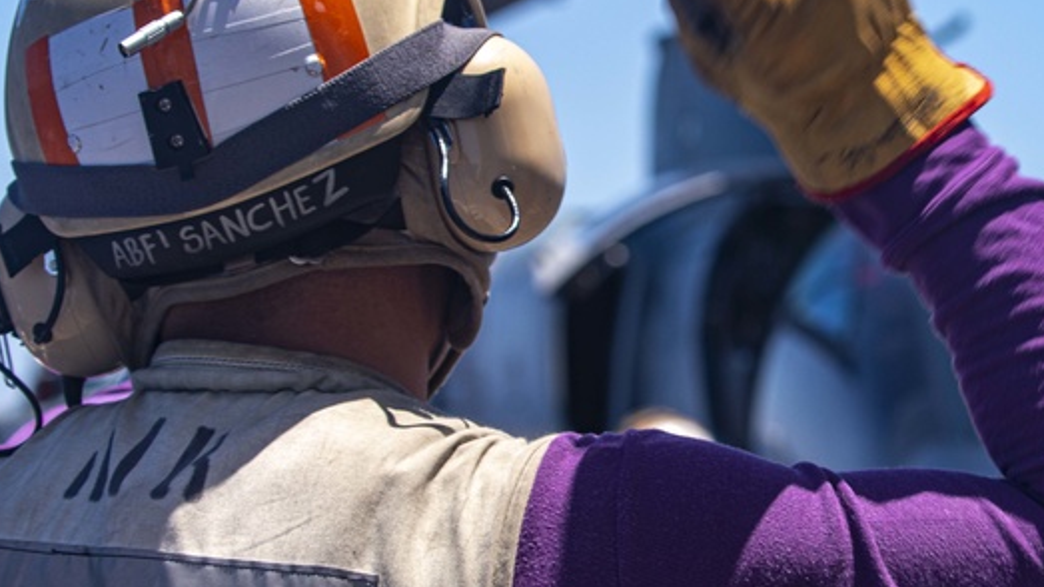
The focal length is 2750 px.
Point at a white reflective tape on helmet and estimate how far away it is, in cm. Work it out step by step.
Pixel: (192, 54)
Endpoints: (36, 110), (352, 10)
Span in pixels = √((352 − 36)² + (110 − 10)²) = 331 px
True span ≈ 15.8 cm
Depth = focal length × true span ÷ span in pixels = 2750 × 15.8 ÷ 331 = 131.3 cm
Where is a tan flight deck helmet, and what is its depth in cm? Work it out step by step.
Pixel: (252, 98)
Endpoints: (16, 154), (512, 42)
Span in pixels = √((512 − 16)² + (154 − 42)²) = 508 px
True span ≈ 24.4 cm
Depth = focal length × true span ÷ span in pixels = 2750 × 24.4 ÷ 508 = 132.1 cm
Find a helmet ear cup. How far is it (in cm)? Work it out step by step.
Pixel: (500, 158)
Endpoints: (488, 252), (516, 46)
Span in pixels = √((516 − 488)² + (252 − 46)²) = 208 px
True span ≈ 10.0 cm
Depth = focal length × true span ÷ span in pixels = 2750 × 10.0 ÷ 208 = 132.2 cm
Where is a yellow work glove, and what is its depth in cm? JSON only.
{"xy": [803, 0], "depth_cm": 123.2}
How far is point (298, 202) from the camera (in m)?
1.303
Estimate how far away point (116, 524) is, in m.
1.268
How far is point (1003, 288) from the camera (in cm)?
123.1
